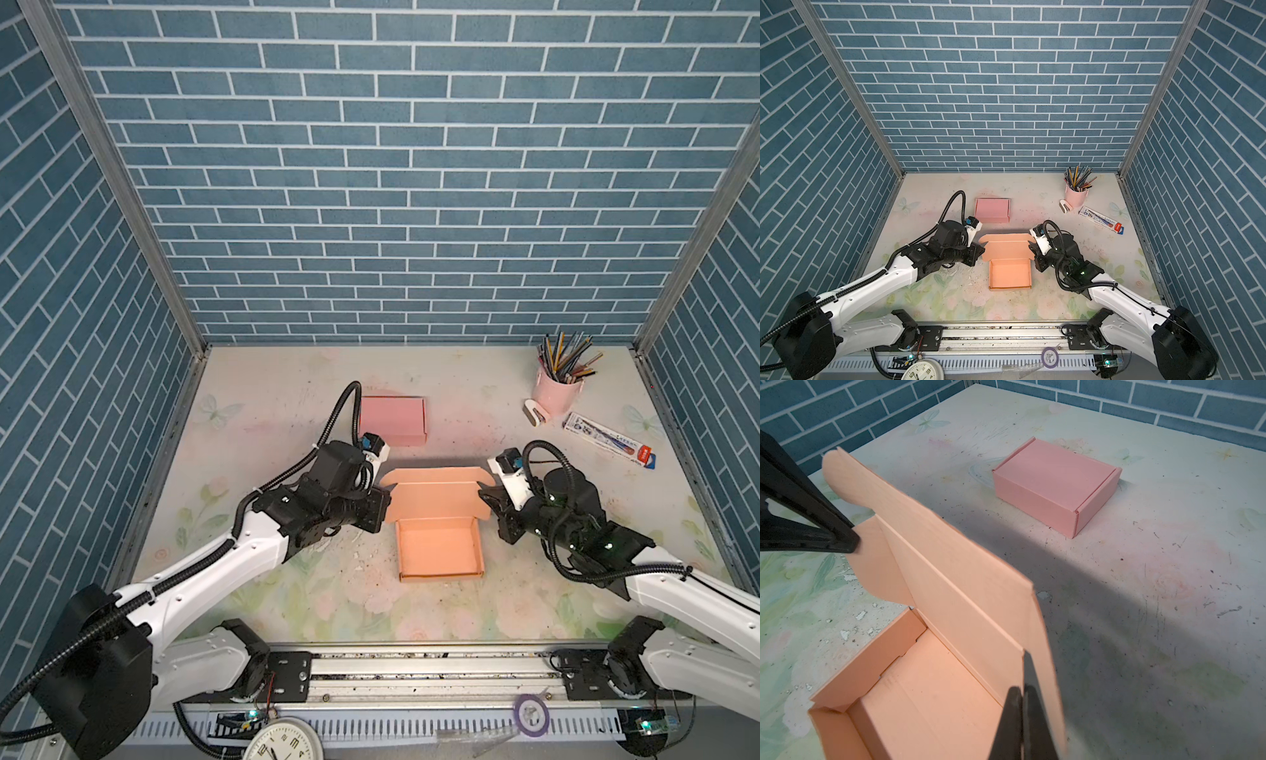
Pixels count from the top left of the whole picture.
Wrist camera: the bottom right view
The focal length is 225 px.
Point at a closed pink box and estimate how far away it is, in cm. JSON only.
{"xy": [1054, 486], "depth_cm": 30.2}
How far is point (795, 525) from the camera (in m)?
0.163
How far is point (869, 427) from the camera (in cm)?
58.2
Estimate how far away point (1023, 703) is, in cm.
8.2
